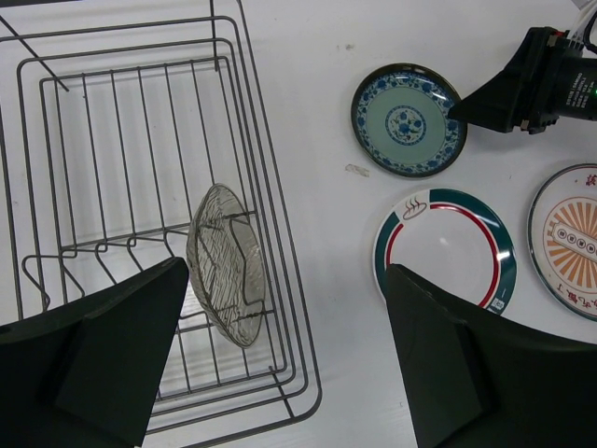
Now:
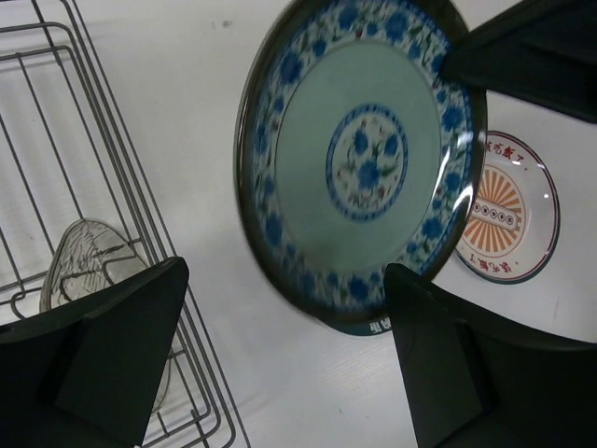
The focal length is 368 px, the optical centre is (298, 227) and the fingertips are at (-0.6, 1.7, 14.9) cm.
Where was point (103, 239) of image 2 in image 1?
[227, 206]
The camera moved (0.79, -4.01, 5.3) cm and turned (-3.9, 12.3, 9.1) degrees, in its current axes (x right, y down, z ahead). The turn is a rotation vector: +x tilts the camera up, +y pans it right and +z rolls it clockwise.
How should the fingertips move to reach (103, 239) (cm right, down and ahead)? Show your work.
Match in image 1: (227, 206)
Lens distortion: small
Without the rotation = (227, 206) rotated by (3.9, -12.3, -9.1) degrees = (135, 197)
Shift in y = 197 - 239 = -42 px
Pixels from centre = 197 - 227 = -30 px
Depth = (focal length · move down - pixels from centre · move ahead) / shift = (368 · (-4.01) - (-30) · 5.3) / (-42) = (-1475.68 - (-159)) / (-42) = -1316.68 / (-42) = 31.3 cm
Right of the camera ≈ -16.8 cm
Down from the camera ≈ 1.0 cm
From the fingertips = (right, down, depth) - fingertips = (-16.8, 1.0, 31.3) - (-0.6, 1.7, 14.9) = (-16.2, -0.7, 16.4) cm
Between the fingers? no
